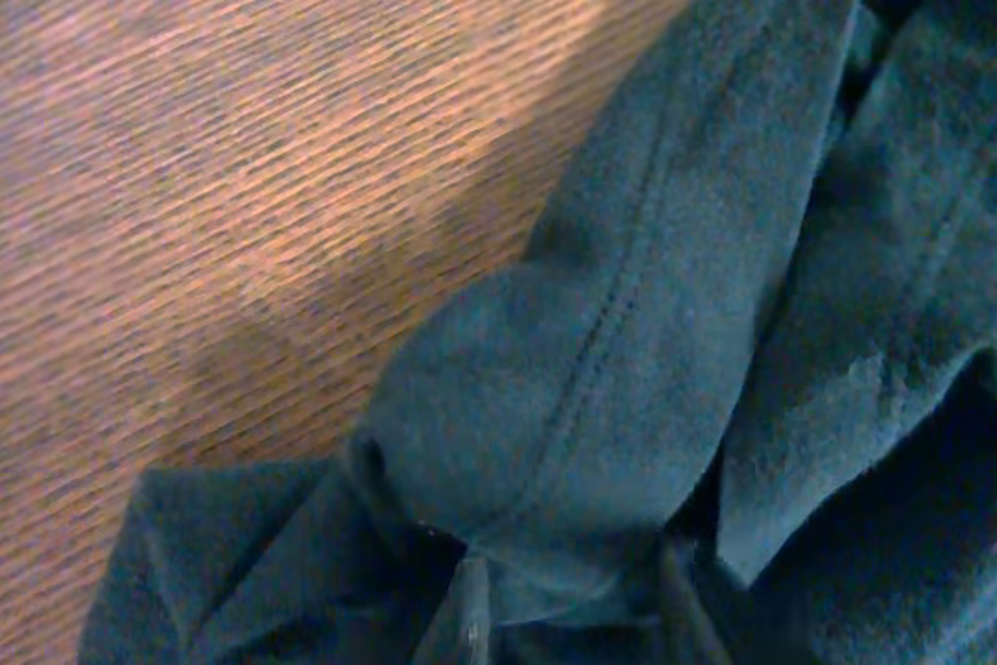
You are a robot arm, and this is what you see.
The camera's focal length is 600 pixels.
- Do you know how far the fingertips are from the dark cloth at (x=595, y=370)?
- 3.1 cm
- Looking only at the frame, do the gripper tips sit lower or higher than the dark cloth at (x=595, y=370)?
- lower
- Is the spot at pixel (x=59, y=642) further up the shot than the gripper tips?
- no
